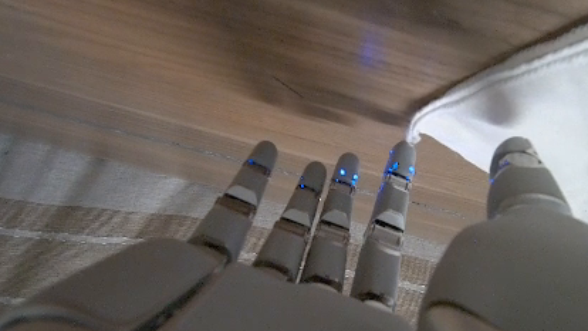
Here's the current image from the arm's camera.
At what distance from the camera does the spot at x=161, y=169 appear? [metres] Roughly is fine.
0.62 metres.
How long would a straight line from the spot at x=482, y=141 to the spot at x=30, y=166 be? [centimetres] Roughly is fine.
79 centimetres.
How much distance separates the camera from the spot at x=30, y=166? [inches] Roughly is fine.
28 inches.
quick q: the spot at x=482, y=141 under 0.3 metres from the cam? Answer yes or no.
Yes.
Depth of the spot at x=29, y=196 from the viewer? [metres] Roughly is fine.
0.69 metres.
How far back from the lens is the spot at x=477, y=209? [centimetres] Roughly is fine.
30 centimetres.
